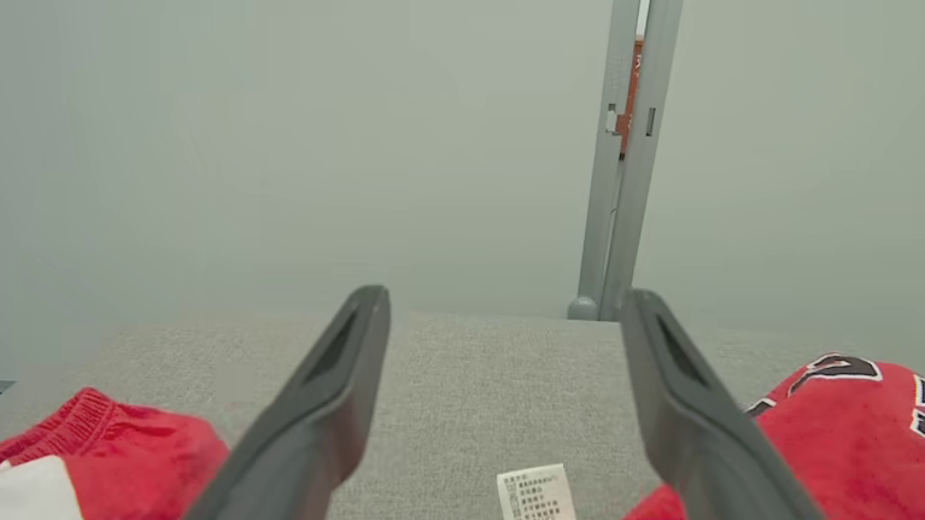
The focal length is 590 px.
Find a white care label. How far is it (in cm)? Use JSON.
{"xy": [531, 490], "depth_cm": 21.8}
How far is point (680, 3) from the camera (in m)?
0.67
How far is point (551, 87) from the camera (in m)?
0.71
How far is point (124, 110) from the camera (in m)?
0.71
